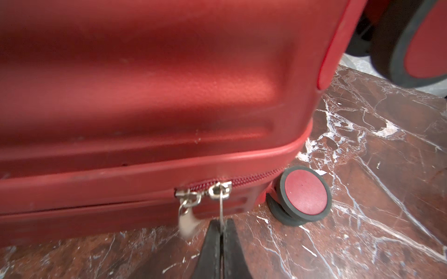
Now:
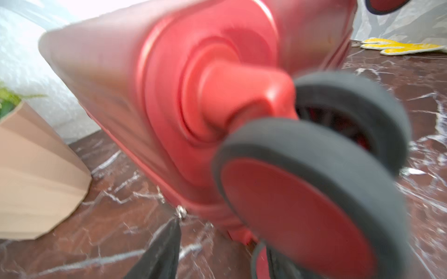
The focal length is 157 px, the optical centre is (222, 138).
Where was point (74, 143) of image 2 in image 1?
out of view
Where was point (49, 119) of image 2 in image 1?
out of view
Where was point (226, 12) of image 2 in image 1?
out of view
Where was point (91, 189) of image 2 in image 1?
out of view
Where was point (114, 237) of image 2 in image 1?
out of view
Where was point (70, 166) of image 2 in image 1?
out of view
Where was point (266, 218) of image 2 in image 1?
moved
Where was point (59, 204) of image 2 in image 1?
out of view
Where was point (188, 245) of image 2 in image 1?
out of view
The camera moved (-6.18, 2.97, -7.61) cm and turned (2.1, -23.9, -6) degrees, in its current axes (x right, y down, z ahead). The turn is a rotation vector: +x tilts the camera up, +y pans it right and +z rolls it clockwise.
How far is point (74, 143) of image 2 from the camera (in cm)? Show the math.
Match in image 1: out of view, so can't triangulate
Estimated depth ≈ 50.6 cm
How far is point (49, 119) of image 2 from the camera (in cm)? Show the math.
Match in image 1: out of view, so can't triangulate
Estimated depth ≈ 47.1 cm
